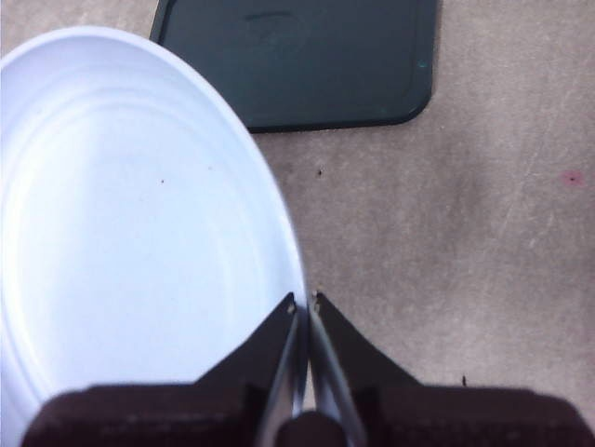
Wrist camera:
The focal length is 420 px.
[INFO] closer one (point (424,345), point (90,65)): point (90,65)
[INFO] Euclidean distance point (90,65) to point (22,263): 10.2 centimetres
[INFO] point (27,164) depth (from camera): 19.5 centimetres
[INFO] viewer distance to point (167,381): 17.7 centimetres
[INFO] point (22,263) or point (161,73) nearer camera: point (161,73)
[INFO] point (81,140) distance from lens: 18.5 centimetres
